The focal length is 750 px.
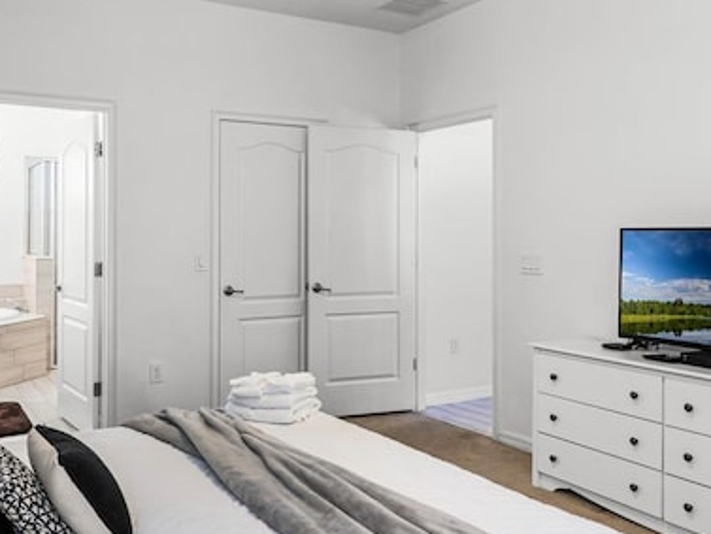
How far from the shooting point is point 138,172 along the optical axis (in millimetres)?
4460

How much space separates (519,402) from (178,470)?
2.69 m

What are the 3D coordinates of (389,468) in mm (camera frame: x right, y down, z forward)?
(101, 623, 2357)

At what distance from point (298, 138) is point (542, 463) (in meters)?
2.59

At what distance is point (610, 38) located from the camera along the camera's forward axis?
394 cm

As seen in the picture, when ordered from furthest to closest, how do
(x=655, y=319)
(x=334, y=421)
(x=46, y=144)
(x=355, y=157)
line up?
(x=46, y=144)
(x=355, y=157)
(x=655, y=319)
(x=334, y=421)

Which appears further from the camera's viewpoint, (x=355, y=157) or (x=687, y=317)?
(x=355, y=157)

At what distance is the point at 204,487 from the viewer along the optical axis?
2.19m

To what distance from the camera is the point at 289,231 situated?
16.5 ft

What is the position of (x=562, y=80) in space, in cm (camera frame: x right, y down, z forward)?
(115, -104, 421)

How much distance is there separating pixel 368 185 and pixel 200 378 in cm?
172

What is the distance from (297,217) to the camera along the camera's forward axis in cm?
507

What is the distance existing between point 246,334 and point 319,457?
2.51 metres

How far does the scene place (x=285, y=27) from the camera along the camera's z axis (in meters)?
4.99

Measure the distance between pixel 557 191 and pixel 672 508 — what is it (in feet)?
5.84

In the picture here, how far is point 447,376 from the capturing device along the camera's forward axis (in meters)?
5.86

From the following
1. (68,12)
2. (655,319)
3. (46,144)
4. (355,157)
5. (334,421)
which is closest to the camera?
(334,421)

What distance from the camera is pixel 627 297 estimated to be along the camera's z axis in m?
3.62

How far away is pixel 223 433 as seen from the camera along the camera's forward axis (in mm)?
2578

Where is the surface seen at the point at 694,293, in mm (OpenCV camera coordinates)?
(1447, 109, 3318)

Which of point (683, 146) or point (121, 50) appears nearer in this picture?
point (683, 146)

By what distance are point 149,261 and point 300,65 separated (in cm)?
171
